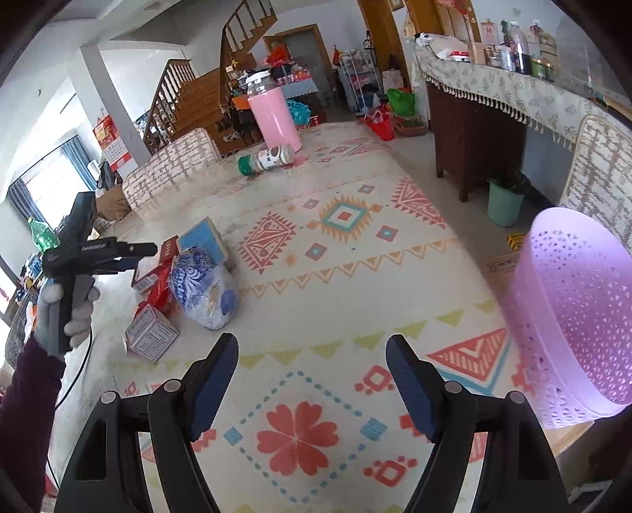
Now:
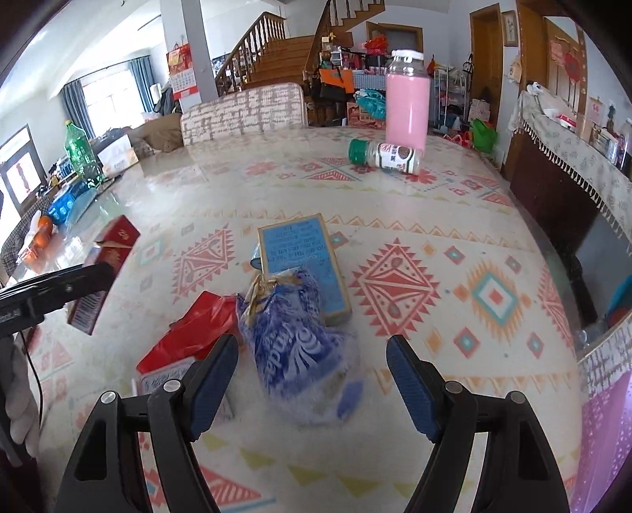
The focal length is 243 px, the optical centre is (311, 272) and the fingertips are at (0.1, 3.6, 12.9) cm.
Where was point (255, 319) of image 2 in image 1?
[172, 276]
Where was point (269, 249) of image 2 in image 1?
[183, 247]
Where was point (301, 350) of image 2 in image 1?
[190, 278]
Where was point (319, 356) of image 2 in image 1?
[200, 278]
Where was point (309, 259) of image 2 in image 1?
[203, 242]
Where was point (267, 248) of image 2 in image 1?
[182, 247]
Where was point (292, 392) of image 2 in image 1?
[192, 303]
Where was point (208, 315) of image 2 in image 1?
[156, 294]
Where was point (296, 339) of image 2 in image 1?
[186, 273]
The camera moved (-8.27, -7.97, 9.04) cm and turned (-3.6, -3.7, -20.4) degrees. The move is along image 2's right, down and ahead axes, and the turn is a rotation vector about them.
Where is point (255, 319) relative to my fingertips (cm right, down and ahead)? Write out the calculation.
In image 1: (172, 276)
Lens distortion: too large to triangulate
Depth ≈ 12.5 cm
Right of the camera = (x - centre x) * depth / focal length = (255 - 311) * 12.5 / 243 = -2.9 cm
Down from the camera = (y - centre y) * depth / focal length = (319 - 272) * 12.5 / 243 = 2.4 cm
Offset = (right, down, depth) - fingertips = (-2.9, 2.4, 12.5) - (0.1, 3.6, 12.9) = (-3.0, -1.2, -0.4) cm
Between the fingers? maybe
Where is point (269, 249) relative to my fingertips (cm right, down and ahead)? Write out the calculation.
In image 1: (183, 247)
Lens distortion: too large to triangulate
Depth ≈ 17.9 cm
Right of the camera = (x - centre x) * depth / focal length = (269 - 311) * 17.9 / 243 = -3.1 cm
Down from the camera = (y - centre y) * depth / focal length = (249 - 272) * 17.9 / 243 = -1.7 cm
Offset = (right, down, depth) - fingertips = (-3.1, -1.7, 17.9) - (0.1, 3.6, 12.9) = (-3.2, -5.3, 5.0) cm
Between the fingers? no
